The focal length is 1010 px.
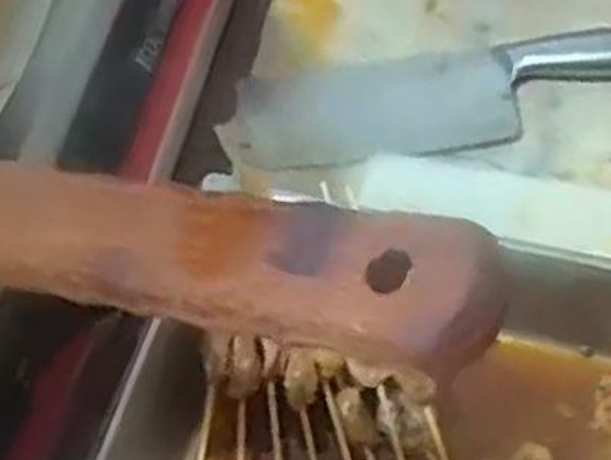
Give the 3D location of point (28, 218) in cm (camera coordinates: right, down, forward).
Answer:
(-7.5, -0.2, 30.0)

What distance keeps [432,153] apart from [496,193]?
0.194ft

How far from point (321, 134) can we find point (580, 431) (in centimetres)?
26.8

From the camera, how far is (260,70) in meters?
0.724

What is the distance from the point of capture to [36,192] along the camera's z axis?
0.303 metres

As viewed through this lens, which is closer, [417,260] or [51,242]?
[417,260]

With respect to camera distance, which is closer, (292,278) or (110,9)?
(292,278)

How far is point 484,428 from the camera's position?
55.4cm

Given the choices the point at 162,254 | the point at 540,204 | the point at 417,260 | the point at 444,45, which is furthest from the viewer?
the point at 444,45

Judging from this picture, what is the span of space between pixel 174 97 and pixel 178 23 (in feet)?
0.176

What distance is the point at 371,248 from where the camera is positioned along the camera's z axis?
9.26 inches

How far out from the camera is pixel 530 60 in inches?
27.53

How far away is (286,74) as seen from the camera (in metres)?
0.719

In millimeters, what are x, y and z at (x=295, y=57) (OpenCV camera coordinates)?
(-5, -118, 727)

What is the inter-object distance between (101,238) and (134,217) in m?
0.011

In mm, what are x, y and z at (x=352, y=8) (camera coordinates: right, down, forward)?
(35, -154, 739)

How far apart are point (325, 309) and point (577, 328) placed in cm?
35.3

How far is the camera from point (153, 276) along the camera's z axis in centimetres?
26.7

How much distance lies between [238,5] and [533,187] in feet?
0.807

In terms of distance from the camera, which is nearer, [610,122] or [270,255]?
[270,255]

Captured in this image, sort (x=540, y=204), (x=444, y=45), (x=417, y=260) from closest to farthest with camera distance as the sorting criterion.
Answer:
(x=417, y=260), (x=540, y=204), (x=444, y=45)

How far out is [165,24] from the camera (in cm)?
71.3

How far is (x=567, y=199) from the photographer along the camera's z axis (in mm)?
630
